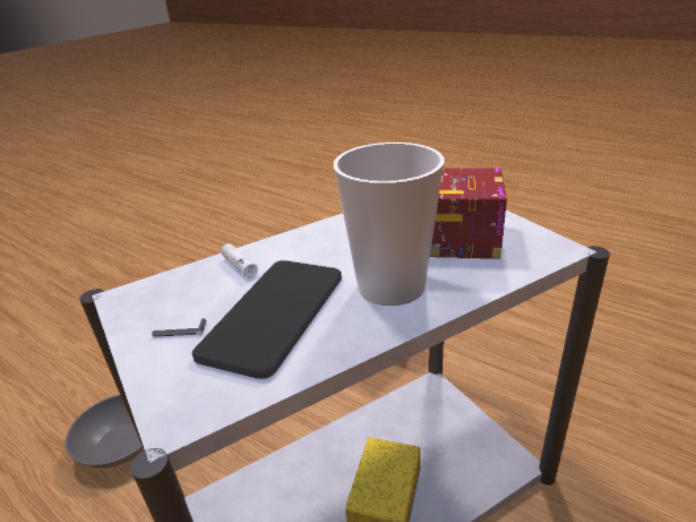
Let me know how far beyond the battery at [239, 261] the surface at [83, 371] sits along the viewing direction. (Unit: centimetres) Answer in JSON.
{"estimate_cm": 39.6}
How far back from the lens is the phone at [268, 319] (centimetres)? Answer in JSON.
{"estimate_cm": 40.8}
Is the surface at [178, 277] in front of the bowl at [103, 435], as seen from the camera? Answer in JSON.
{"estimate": true}
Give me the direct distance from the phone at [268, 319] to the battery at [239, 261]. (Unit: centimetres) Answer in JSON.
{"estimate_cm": 9.1}
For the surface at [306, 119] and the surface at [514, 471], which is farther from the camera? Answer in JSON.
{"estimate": "surface at [306, 119]"}
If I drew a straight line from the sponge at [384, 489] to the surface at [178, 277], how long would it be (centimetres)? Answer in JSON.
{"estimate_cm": 32.8}
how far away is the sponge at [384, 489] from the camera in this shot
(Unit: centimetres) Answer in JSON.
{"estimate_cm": 58.1}
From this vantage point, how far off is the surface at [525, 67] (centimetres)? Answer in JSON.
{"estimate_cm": 252.9}
